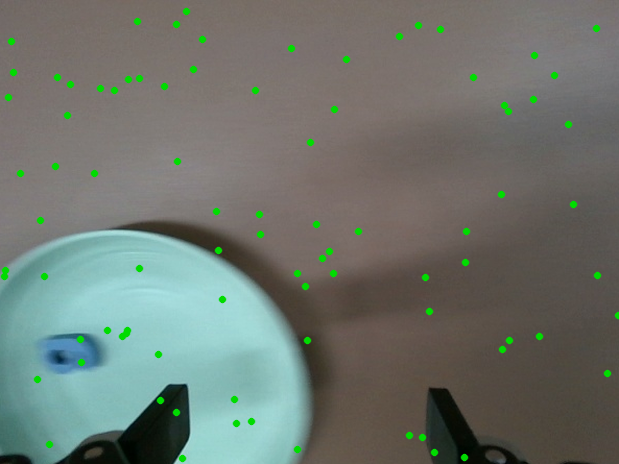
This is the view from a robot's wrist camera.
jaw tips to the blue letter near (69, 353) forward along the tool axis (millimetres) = 82
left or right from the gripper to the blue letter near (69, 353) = left
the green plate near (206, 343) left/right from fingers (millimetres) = 69 left
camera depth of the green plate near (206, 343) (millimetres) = 249
